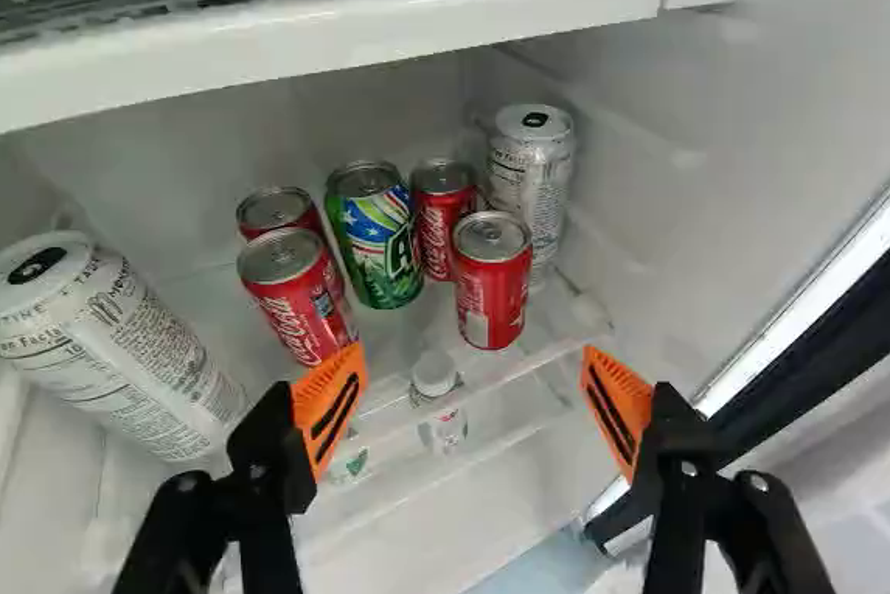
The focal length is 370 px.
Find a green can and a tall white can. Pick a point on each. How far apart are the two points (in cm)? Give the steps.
Green can: at (373, 241), depth: about 27.3 cm
Tall white can: at (531, 185), depth: about 26.2 cm
Difference in the image plane: about 12.1 cm
Depth difference = 27.3 - 26.2 = 1.1 cm
Total distance = sqrt(difference in the image plane^2 + depth difference^2) = sqrt(12.1^2 + 1.1^2) = 12.1 cm
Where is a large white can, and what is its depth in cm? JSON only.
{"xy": [107, 352], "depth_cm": 17.2}
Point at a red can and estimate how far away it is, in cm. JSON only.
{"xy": [493, 288], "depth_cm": 25.5}
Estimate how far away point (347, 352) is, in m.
0.18
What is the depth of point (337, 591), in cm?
47.9
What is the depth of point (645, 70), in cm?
21.0
